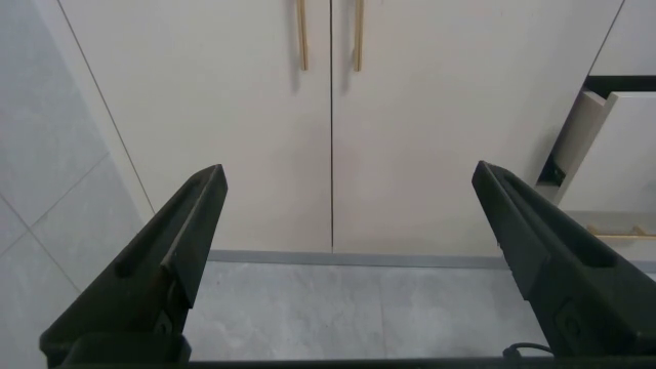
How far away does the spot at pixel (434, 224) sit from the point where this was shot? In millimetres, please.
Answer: 730
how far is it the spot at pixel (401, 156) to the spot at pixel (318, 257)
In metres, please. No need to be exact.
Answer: 0.38
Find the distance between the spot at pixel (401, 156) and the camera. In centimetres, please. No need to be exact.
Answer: 62
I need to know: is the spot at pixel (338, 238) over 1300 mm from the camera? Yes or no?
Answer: No
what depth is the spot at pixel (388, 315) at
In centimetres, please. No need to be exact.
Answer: 79
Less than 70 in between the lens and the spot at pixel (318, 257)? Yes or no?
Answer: Yes
